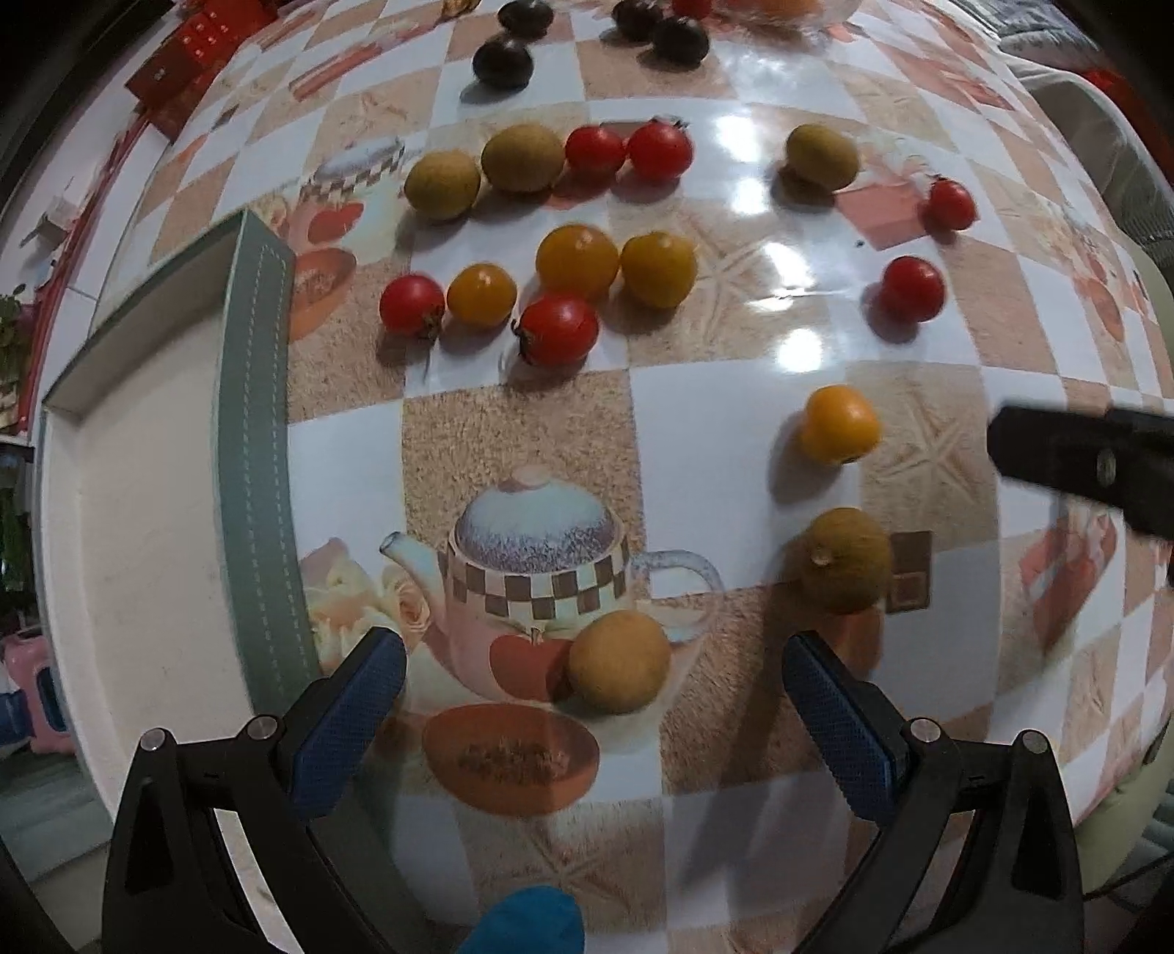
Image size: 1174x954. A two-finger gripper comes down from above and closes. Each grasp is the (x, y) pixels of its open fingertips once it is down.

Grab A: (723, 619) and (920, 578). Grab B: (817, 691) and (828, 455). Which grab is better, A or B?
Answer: A

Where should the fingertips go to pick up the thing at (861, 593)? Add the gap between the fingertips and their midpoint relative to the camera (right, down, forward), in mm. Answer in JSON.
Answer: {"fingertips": [[721, 571], [917, 558]], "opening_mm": 64, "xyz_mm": [65, 18, 111]}

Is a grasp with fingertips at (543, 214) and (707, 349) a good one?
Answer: Yes

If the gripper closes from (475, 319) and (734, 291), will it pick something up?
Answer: No

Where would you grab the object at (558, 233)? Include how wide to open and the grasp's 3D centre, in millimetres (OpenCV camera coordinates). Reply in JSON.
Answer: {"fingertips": [[597, 409], [610, 220]], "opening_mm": 63, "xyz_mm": [4, -56, 119]}

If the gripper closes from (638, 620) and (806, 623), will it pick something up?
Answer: No

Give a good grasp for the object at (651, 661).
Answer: [[530, 655], [707, 644]]

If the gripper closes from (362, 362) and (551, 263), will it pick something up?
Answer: No

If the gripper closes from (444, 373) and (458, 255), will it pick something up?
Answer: Yes

